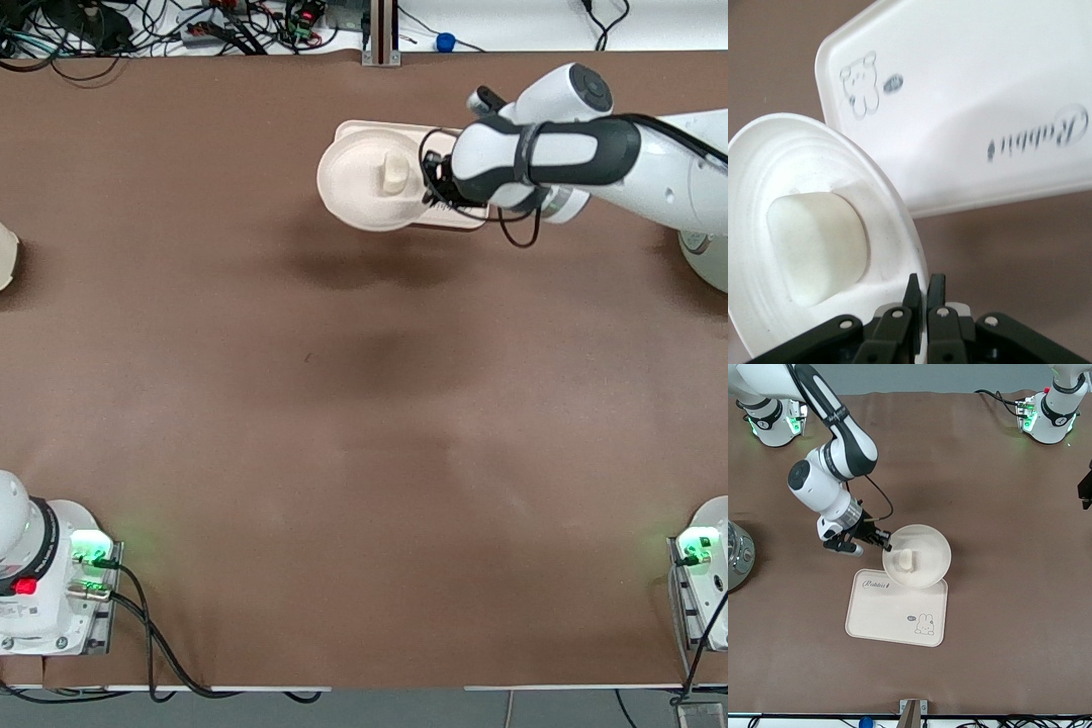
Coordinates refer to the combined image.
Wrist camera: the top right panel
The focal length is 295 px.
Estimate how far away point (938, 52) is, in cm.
27.6
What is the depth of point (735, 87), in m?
0.47
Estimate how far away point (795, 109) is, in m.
0.40
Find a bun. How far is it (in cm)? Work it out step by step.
Location: (817, 246)
Edges: (801, 193), (838, 293)
Size in the image = √((838 − 801)² + (293 − 193)²) = 107 px
Real size ≈ 5.8 cm
Distance from the camera = focal length × real size / size in the image = 295 × 5.8 / 107 = 16.0 cm
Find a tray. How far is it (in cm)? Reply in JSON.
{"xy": [982, 98], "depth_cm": 25.9}
